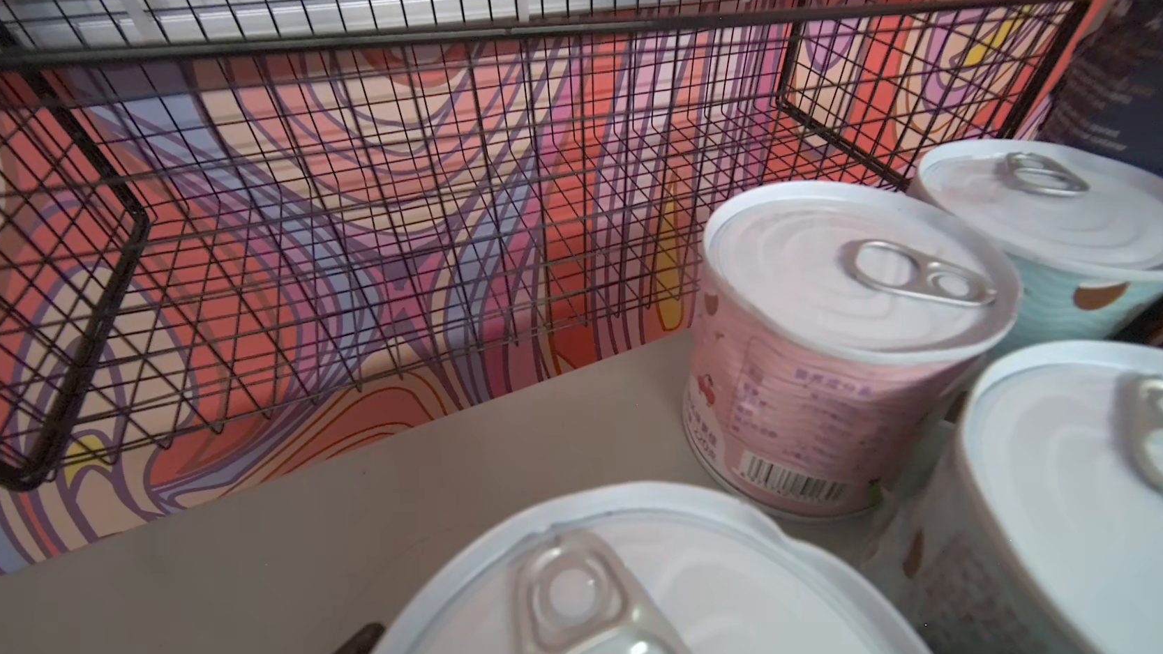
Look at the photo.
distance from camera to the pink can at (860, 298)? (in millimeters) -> approximately 110 mm
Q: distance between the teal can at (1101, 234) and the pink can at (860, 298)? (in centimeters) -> approximately 8.1 cm
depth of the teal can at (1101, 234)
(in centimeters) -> approximately 12.9 cm
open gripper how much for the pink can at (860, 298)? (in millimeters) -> approximately 65 mm
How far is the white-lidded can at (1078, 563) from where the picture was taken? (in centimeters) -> approximately 6.8 cm
